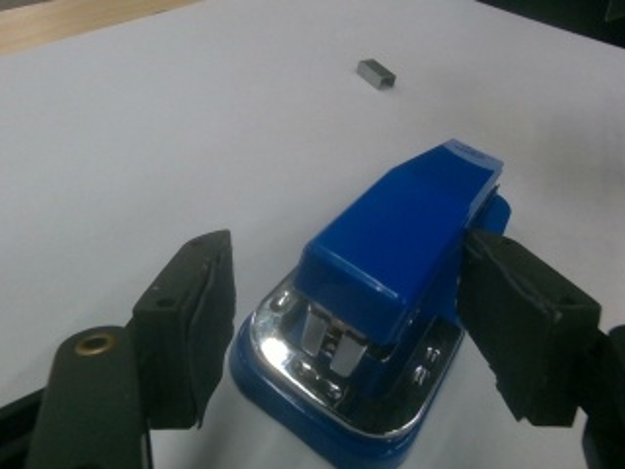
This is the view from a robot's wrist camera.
What's the distance from my viewpoint to the surface at (x=245, y=182)?
Answer: 7.2 in
The surface at (x=131, y=159) is how far from the camera?
Answer: 7.1 in
Measure how much further back the surface at (x=14, y=45) is relative to the surface at (x=264, y=278).
Answer: 4.7 in
Tell me how far into the scene the surface at (x=264, y=188) sits, measured from the camera.
Answer: 7.2 in
distance camera the surface at (x=180, y=24)
Answer: 11.1 in
Give the depth of the surface at (x=577, y=348) relative to the camera.
Answer: 2.6 in
For the log: distance between the surface at (x=131, y=159) and the surface at (x=577, y=348)?
Answer: 6.8 in
